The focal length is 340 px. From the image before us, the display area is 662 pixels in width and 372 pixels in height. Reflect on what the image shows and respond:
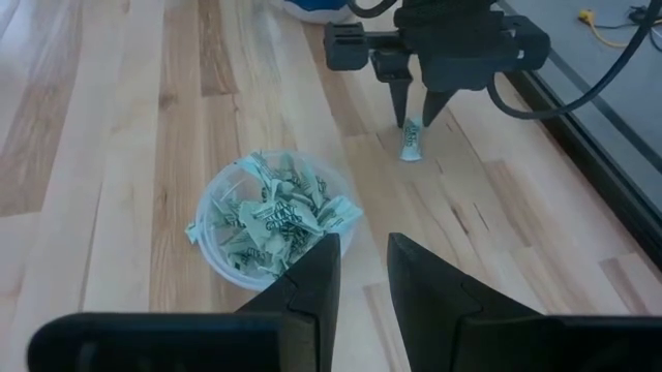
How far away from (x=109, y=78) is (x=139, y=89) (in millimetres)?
41

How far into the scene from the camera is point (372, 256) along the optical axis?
0.885 ft

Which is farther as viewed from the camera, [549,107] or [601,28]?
[601,28]

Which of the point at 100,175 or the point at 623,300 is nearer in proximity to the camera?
the point at 623,300

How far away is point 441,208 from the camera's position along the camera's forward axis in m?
0.299

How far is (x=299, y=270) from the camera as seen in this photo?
77mm

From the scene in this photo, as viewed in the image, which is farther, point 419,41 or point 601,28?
point 601,28

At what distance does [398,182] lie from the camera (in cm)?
31.2

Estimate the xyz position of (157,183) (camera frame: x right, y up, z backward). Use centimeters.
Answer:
(-15.4, 0.4, -29.5)

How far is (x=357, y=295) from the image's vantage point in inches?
9.93

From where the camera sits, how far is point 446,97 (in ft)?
1.027

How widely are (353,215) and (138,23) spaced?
403 mm

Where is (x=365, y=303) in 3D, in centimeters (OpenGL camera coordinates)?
(2.5, -8.6, -24.9)

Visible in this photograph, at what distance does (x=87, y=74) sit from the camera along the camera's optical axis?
1.201ft

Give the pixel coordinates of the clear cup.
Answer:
(271, 223)

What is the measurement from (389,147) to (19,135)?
13.94 inches

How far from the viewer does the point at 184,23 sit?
43.0 centimetres

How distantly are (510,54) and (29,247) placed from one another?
0.378 metres
